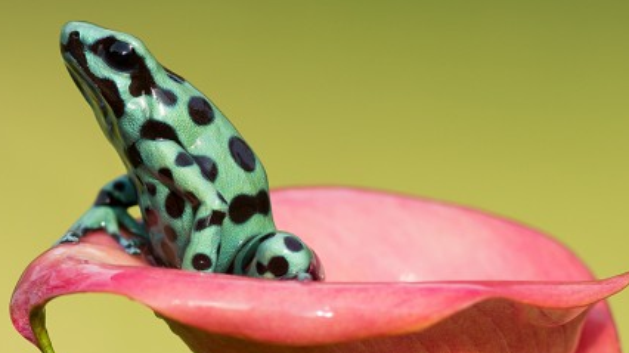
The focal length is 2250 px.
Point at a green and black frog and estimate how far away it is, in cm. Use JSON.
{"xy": [176, 167], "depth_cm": 24.7}
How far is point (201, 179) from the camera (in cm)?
24.6
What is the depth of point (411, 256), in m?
0.269
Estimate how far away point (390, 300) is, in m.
0.212
